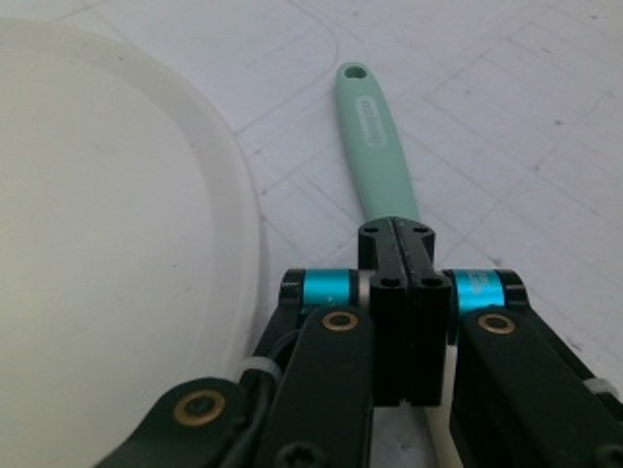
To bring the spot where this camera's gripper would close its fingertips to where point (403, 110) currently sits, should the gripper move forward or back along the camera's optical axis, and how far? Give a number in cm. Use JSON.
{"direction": "forward", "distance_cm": 4.0}

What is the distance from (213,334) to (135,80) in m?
0.09

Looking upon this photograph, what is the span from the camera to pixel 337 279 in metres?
0.08

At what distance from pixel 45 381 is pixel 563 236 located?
0.14 metres

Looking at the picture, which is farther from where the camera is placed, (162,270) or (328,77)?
(328,77)

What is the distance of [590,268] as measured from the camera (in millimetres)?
117

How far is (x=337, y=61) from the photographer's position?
0.549 ft

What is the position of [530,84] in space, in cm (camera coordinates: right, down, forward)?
(8.7, -5.9, 16.0)

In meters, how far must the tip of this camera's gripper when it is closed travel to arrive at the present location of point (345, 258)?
0.01

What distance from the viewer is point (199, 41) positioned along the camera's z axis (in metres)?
0.17

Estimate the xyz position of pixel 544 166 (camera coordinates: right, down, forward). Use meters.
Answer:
(0.080, -0.023, 0.138)

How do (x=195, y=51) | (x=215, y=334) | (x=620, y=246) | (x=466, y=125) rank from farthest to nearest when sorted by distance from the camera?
(x=195, y=51), (x=466, y=125), (x=620, y=246), (x=215, y=334)

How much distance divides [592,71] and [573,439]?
6.82 inches

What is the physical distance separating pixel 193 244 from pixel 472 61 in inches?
5.22

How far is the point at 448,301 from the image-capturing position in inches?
2.91

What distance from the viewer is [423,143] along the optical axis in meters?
0.14

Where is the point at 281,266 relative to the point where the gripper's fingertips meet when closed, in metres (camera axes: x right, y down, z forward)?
(-0.028, 0.002, 0.008)

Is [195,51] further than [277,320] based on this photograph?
Yes

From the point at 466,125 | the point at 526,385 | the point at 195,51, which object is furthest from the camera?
the point at 195,51

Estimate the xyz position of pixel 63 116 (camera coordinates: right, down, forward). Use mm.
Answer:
(-76, -36, 138)

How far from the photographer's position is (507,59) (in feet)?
0.55

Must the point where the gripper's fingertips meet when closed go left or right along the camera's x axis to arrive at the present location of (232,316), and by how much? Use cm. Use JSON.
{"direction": "left", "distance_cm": 3.8}

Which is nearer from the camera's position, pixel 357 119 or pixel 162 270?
pixel 162 270

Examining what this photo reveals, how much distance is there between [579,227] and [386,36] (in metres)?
0.11

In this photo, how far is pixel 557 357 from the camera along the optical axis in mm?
59

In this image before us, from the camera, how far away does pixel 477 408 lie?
64mm

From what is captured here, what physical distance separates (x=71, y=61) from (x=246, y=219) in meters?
0.09
